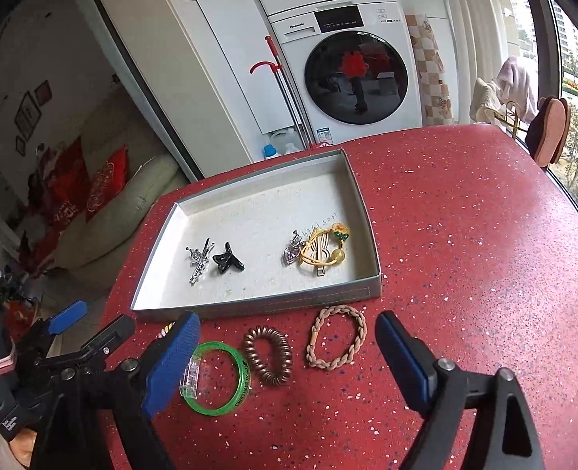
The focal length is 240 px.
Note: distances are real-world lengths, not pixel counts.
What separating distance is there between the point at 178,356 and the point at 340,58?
1195mm

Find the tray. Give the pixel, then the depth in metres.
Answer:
[253,301], 0.206 metres

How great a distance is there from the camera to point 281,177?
1.166 ft

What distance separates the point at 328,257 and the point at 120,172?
1.37 meters

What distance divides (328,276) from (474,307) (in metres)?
0.14

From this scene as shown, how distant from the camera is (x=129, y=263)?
1.300 feet

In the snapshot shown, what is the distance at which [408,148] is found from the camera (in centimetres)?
33.5

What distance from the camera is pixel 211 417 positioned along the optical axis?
0.17m

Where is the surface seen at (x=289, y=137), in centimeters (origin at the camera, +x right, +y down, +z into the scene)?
(0.5, -52.7, 123.9)

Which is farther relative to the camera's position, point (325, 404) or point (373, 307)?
point (373, 307)

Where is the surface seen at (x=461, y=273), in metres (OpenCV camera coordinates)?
(0.162, 0.034, 0.184)

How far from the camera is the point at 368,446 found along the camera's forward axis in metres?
0.12

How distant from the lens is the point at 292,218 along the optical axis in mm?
305

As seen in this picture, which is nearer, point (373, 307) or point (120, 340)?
point (120, 340)

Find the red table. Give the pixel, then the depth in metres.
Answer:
(471,256), 0.190 metres

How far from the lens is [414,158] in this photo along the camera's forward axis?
1.029ft

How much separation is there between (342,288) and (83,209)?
1891mm

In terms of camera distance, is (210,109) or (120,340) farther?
(210,109)

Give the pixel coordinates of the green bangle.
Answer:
[216,377]

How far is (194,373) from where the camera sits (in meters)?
0.20
